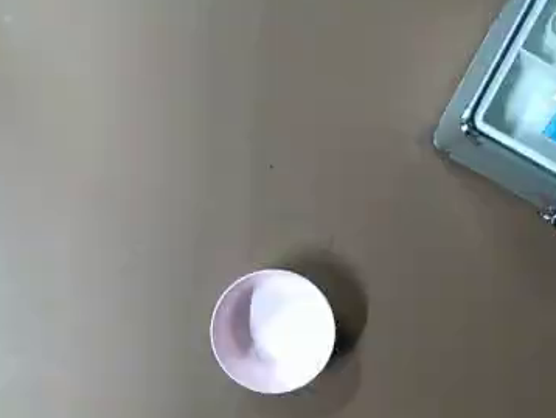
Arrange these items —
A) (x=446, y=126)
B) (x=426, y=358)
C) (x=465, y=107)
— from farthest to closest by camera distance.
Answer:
(x=426, y=358), (x=446, y=126), (x=465, y=107)

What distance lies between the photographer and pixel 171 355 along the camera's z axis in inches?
23.92

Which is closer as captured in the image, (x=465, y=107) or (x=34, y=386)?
(x=465, y=107)

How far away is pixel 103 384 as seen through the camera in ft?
1.996

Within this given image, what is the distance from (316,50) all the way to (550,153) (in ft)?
0.792

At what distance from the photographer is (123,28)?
2.017 feet

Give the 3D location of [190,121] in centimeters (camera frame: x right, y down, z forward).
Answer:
(-8.7, -8.5, 61.1)

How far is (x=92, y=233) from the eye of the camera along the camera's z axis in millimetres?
612

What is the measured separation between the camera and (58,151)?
2.017 feet

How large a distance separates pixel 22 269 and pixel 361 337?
0.352m

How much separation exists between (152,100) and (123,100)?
2.9cm

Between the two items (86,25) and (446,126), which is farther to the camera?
(86,25)

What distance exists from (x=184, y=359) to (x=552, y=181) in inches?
15.17

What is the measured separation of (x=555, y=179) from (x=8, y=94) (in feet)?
1.701

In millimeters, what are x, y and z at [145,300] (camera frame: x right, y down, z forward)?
(-135, 94, 609)

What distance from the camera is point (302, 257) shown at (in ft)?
1.989

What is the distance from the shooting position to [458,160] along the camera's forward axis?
590mm

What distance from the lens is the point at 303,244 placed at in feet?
1.989

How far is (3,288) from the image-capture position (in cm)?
61.3

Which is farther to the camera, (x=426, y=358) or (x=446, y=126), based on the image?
(x=426, y=358)

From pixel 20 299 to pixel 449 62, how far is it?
1.612 ft

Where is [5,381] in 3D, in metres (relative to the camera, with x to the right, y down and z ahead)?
(-0.283, 0.179, 0.611)

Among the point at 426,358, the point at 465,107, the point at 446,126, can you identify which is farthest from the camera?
the point at 426,358
